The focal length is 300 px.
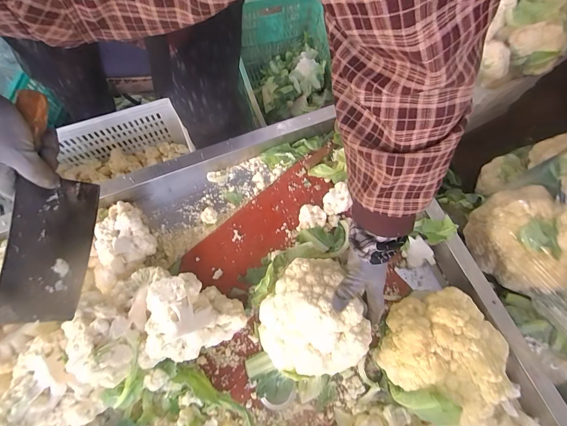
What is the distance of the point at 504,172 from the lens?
0.845 meters

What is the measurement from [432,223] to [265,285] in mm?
314

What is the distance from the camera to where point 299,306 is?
42.1cm

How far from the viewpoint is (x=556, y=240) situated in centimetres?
48.7

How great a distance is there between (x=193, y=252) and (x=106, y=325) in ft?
0.603

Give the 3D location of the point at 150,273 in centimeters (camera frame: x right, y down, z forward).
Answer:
(-22.5, 10.1, 51.6)

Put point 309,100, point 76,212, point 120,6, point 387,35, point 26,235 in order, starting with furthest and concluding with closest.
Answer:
point 309,100
point 76,212
point 26,235
point 120,6
point 387,35

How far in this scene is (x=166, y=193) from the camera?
2.036ft

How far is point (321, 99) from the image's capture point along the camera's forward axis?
43.62 inches

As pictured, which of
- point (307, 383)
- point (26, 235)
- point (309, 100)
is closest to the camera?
point (26, 235)

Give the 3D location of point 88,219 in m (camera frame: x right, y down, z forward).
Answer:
(-0.253, 0.008, 0.394)

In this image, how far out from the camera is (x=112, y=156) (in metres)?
0.916

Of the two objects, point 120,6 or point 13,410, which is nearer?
point 120,6

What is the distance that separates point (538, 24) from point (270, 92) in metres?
0.751

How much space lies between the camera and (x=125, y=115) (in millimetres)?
837

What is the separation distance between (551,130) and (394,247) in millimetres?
936

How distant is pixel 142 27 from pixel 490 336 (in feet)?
1.794

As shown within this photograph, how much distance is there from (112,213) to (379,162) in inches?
19.58

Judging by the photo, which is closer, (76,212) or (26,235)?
(26,235)

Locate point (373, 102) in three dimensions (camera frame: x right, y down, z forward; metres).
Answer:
(0.078, -0.096, 0.263)

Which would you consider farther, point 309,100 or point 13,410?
point 309,100

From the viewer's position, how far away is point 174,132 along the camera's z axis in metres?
0.970

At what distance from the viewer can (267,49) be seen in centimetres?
115.8
